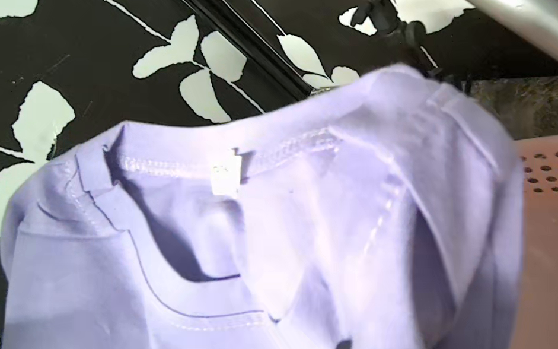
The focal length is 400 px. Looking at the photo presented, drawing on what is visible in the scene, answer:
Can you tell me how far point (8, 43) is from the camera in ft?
1.720

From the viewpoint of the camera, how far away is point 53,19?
54.2 centimetres

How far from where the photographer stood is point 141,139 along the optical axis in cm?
21.5

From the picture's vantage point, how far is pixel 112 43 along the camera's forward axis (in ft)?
1.889

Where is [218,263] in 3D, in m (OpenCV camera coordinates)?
(-0.023, 0.034, 0.187)

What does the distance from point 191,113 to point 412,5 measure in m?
0.368

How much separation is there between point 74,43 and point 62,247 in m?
0.415

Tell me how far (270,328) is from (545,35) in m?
0.223

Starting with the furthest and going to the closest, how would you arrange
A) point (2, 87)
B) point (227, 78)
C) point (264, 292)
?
1. point (227, 78)
2. point (2, 87)
3. point (264, 292)

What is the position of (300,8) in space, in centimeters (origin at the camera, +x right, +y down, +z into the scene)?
(3.1, -21.0, 52.9)

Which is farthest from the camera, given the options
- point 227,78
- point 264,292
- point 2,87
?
point 227,78

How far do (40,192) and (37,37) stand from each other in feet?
1.300

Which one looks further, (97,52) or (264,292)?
(97,52)

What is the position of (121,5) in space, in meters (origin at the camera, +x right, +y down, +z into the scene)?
(-0.203, -0.214, 0.577)

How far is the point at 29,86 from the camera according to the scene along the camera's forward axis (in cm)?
53.9

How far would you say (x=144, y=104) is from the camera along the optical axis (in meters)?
0.601

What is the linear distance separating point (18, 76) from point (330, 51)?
14.75 inches

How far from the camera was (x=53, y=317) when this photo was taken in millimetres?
212

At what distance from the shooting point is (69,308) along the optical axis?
21.1cm

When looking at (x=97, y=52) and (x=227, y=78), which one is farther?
(x=227, y=78)

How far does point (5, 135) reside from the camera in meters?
0.534

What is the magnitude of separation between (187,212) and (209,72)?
18.95 inches
